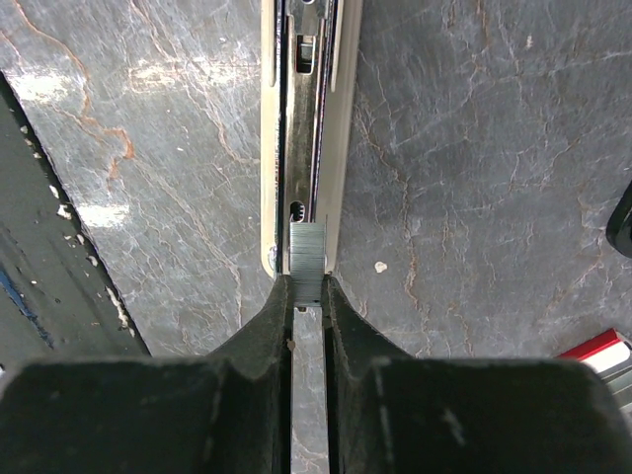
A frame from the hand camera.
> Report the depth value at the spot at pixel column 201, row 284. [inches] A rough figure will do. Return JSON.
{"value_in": 8}
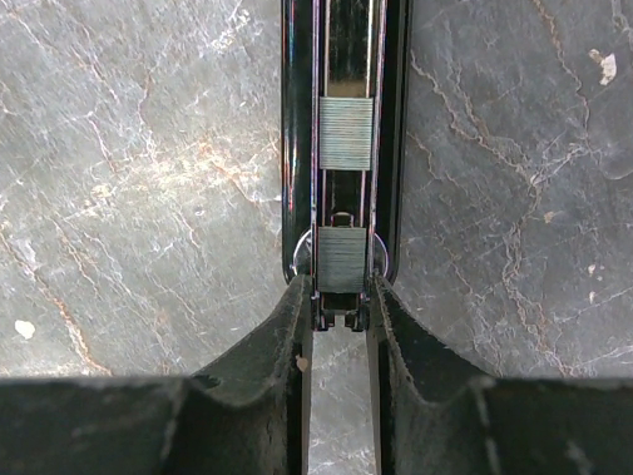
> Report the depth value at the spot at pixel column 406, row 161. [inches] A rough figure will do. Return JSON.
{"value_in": 6}
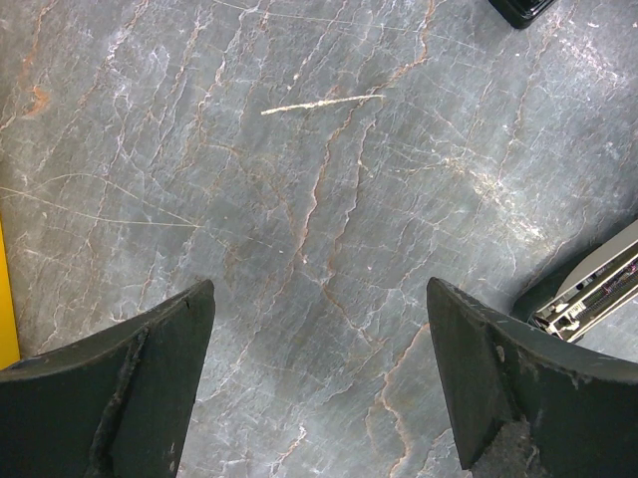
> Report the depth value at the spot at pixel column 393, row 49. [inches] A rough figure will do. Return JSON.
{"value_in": 8}
